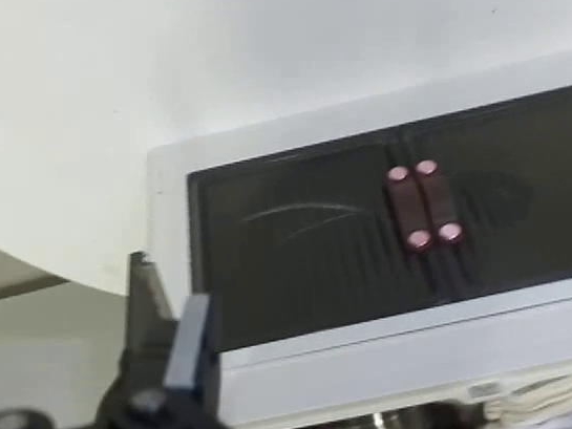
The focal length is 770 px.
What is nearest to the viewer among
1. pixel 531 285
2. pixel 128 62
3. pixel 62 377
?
pixel 531 285

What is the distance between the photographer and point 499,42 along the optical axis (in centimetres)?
70.9

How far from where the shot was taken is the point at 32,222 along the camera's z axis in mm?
791

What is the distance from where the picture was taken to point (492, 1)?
680mm

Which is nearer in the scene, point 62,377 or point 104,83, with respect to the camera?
point 104,83

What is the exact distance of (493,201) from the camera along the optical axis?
2.053ft

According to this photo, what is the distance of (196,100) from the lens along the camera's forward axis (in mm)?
715

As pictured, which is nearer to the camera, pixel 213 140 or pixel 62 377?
pixel 213 140

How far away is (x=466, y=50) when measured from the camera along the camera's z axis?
713 millimetres

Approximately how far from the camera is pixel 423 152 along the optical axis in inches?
26.99

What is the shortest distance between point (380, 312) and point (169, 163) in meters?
0.276

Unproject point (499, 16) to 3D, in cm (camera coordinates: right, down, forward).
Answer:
(18.9, -17.6, 69.1)

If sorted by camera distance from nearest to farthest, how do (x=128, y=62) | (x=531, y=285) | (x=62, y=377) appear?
(x=531, y=285), (x=128, y=62), (x=62, y=377)

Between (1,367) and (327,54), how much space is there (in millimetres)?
630

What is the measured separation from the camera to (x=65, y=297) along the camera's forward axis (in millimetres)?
1066

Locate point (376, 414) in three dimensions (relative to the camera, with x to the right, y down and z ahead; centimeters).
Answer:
(6.1, 13.7, 52.2)

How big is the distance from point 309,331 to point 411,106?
0.262 metres

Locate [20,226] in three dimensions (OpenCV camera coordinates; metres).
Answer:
(-0.274, 0.012, 0.794)

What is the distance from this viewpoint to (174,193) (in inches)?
28.17

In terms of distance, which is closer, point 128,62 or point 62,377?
point 128,62

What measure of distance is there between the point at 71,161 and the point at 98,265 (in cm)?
15.1

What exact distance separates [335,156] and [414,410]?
264 mm

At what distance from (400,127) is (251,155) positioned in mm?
141
